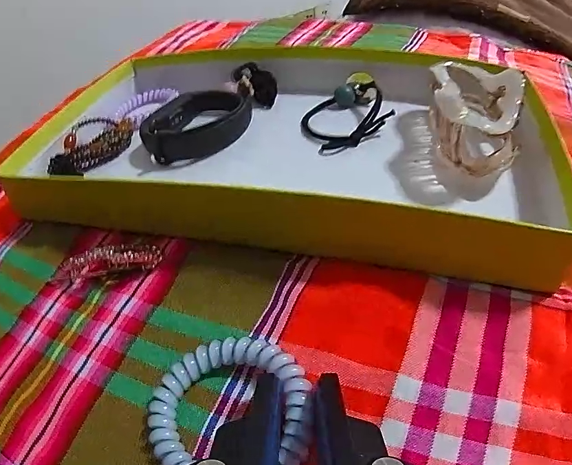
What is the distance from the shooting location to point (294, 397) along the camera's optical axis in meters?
0.118

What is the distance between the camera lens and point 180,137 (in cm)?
21.0

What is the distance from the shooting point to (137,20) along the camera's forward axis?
83.6 centimetres

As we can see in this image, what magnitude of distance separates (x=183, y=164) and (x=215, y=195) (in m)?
0.079

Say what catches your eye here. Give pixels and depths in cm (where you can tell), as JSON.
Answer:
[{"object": "yellow-green tray", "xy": [297, 219], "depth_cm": 14.9}, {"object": "light-blue coil tie", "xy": [221, 398]}, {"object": "black band", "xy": [194, 126]}]

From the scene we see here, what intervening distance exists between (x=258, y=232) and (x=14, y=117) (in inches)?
32.84

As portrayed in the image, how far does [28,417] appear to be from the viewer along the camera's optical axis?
12.5 centimetres

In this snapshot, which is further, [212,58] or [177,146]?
[212,58]

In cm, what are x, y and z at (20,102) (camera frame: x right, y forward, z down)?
(-54.6, 72.6, -28.5)

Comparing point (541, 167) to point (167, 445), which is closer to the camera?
point (167, 445)

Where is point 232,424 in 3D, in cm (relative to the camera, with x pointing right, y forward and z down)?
(-1.3, 9.3, 4.5)

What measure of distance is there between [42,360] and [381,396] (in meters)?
0.130

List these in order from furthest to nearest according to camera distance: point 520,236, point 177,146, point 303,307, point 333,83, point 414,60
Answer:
point 333,83 → point 414,60 → point 177,146 → point 303,307 → point 520,236

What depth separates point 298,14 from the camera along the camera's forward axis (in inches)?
45.75

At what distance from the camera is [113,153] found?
0.776 ft

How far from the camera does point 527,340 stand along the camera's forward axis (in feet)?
0.414

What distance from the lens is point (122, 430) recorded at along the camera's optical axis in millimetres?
121
